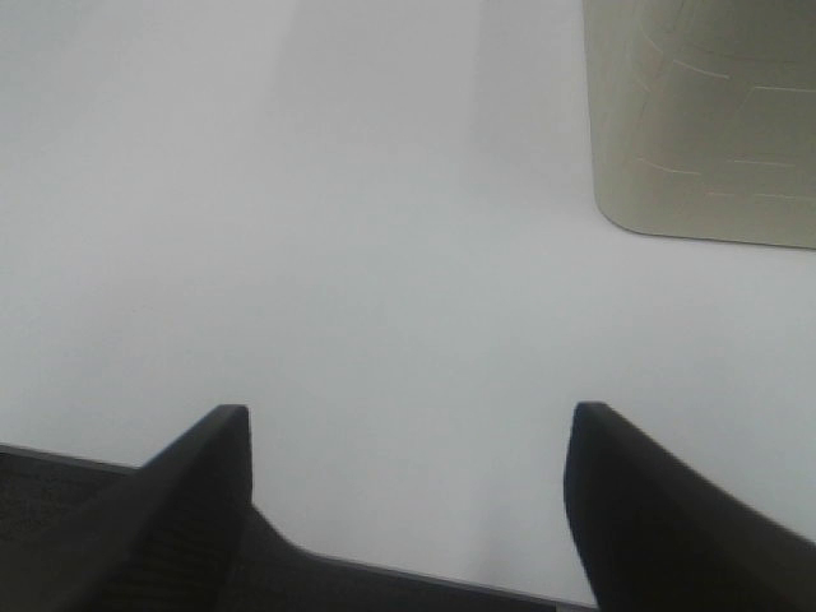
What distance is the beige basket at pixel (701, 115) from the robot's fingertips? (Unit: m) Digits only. 0.270
